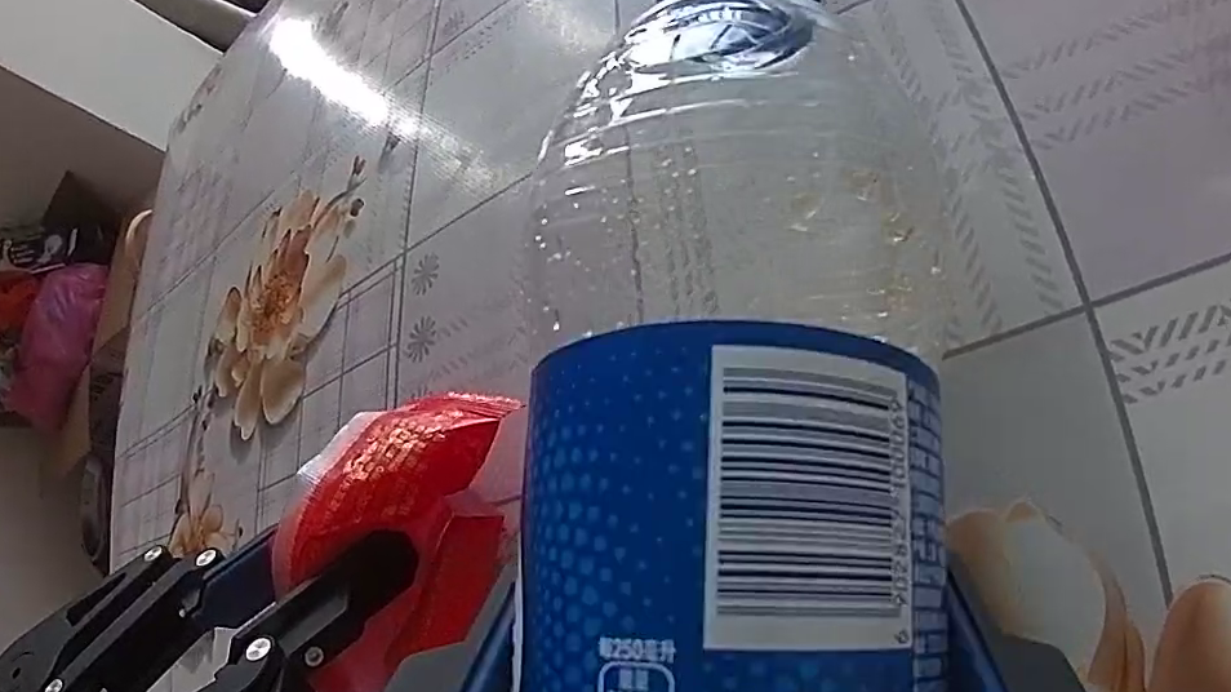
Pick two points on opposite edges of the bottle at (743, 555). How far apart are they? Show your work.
Real size ≈ 5.2 cm
Opposite edges: (521, 555), (942, 555)
Size in pixels = 942 − 521 = 421 px
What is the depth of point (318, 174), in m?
0.32
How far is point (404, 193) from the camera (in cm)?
27.1
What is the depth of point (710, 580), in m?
0.08
